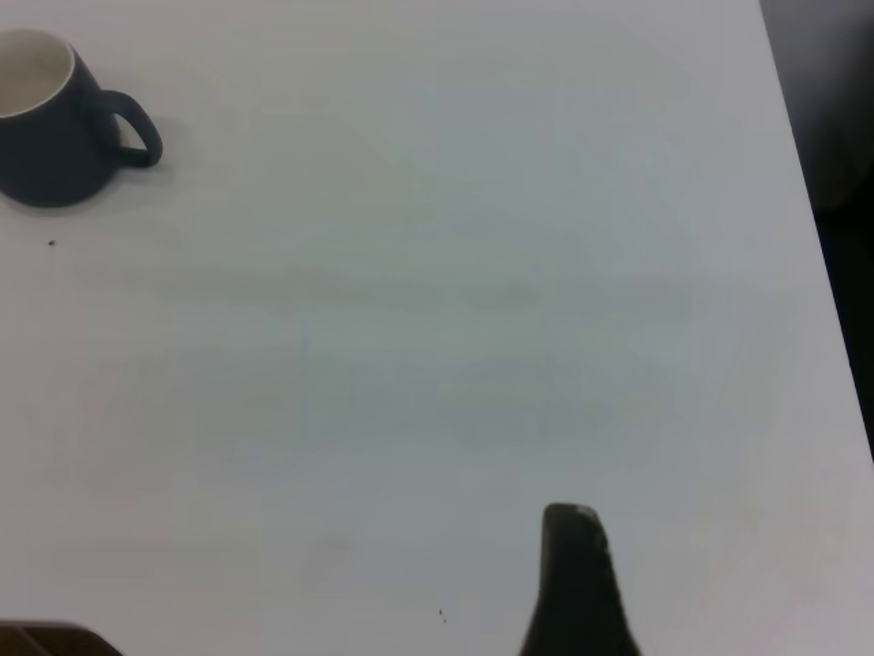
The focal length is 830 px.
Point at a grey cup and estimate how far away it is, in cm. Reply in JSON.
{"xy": [48, 130], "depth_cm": 51.0}
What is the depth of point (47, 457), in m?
0.48
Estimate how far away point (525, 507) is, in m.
0.47
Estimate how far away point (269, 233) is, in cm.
55.5
